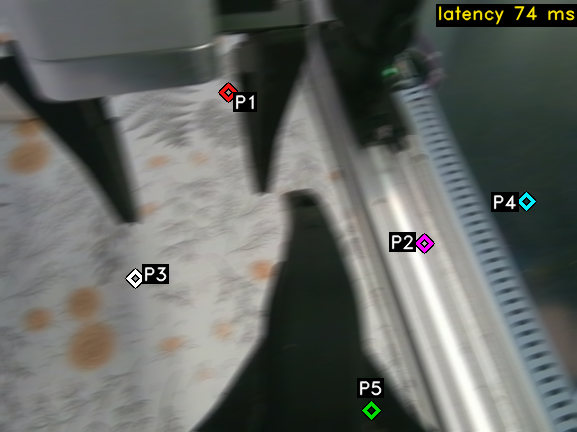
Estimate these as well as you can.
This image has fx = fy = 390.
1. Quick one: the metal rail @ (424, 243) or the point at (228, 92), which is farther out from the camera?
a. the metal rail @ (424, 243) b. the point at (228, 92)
b
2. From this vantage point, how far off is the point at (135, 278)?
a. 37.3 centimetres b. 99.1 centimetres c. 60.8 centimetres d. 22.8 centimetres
a
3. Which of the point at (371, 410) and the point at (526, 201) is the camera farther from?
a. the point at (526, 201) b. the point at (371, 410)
a
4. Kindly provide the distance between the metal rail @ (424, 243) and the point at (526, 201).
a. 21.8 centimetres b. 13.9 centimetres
b
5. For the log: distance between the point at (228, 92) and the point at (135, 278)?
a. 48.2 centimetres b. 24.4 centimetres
b
